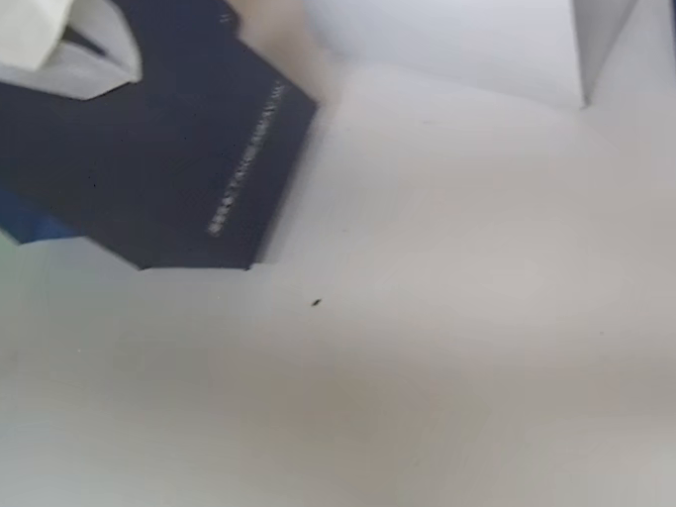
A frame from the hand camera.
Estimate the camera's range to the point at x=40, y=326. Give it in inches. Answer in a sentence. The depth is 21.8 inches.
Which has more distance from the camera: the point at x=674, y=185 or the point at x=25, y=445? Answer in a sentence. It's the point at x=25, y=445.
In terms of depth, which comes first from the camera: the point at x=579, y=476 or the point at x=209, y=220? Answer in a sentence. It looks like the point at x=579, y=476 is nearer.
depth from camera for the point at x=499, y=250
Give it in inches. Answer in a sentence. I'd say 15.1 inches.
Estimate the camera's range to the point at x=617, y=271. Give it in inches. Answer in a sentence. The point at x=617, y=271 sits about 13.3 inches away.
How much distance lies between the point at x=617, y=271 and the point at x=579, y=476, point to point, in inches? Tell me briefly. Just about 4.0 inches.
